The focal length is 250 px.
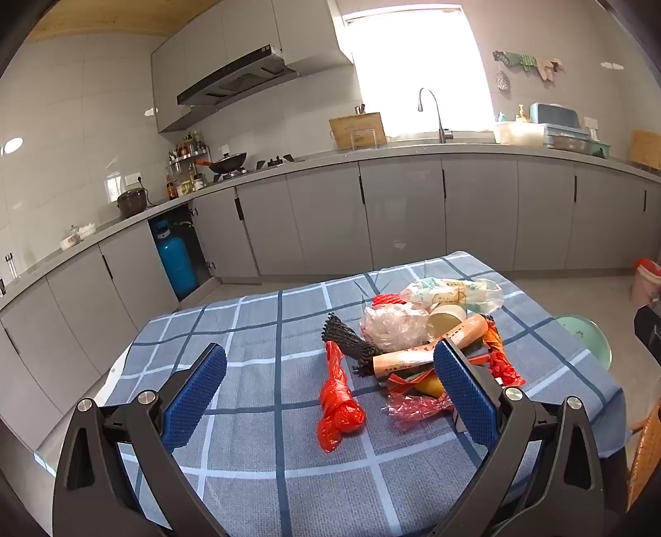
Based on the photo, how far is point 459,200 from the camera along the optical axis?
44.85 inches

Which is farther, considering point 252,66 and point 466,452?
point 252,66

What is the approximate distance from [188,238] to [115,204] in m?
0.73

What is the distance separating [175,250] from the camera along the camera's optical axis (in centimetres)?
166.2

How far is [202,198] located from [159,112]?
3.768 ft

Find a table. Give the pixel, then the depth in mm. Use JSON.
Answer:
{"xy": [256, 413], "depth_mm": 308}

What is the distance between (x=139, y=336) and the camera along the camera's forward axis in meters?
0.52

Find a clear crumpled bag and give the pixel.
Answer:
(393, 329)

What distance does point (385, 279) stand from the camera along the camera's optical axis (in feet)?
1.88

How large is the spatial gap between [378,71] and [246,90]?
106.2cm

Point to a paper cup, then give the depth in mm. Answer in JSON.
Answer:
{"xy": [446, 320], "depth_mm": 334}

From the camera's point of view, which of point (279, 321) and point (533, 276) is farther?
point (533, 276)

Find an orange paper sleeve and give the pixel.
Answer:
[430,349]

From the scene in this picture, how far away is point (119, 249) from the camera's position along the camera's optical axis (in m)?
1.13

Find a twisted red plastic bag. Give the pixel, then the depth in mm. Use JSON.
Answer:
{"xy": [339, 409], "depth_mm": 252}

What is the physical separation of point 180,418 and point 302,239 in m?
1.50

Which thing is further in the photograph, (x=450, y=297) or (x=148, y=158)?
(x=148, y=158)

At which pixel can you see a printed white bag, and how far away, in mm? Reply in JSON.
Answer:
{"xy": [450, 293], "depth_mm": 356}

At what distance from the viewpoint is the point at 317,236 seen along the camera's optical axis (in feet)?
4.94

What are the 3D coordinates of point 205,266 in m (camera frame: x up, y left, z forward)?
(0.042, 1.031, 1.984)

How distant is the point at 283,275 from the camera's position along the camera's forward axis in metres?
1.73

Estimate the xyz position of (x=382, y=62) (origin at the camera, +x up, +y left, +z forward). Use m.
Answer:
(1.468, -0.390, 1.321)

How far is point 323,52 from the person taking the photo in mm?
1125
